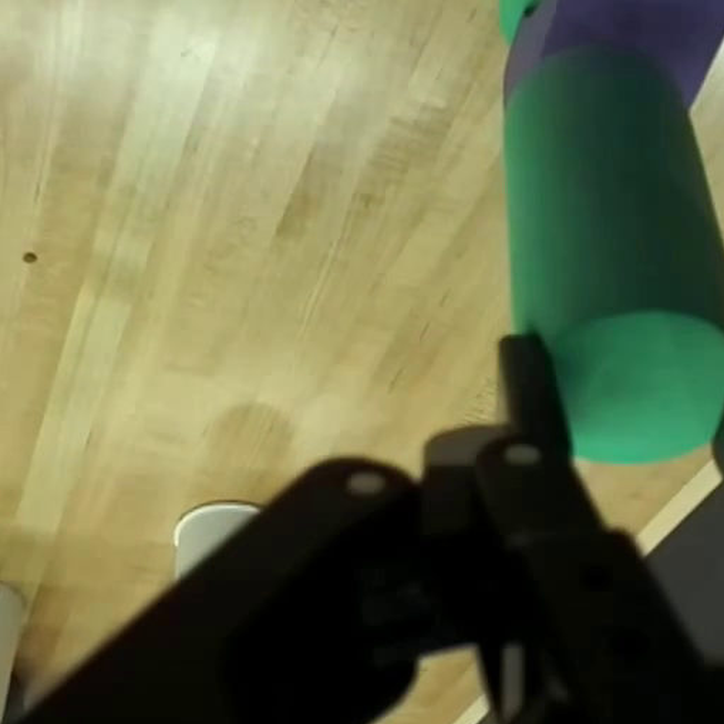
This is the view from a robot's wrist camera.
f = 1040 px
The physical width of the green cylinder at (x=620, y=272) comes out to 3.5 cm.
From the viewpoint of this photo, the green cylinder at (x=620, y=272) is 15.8 cm away.
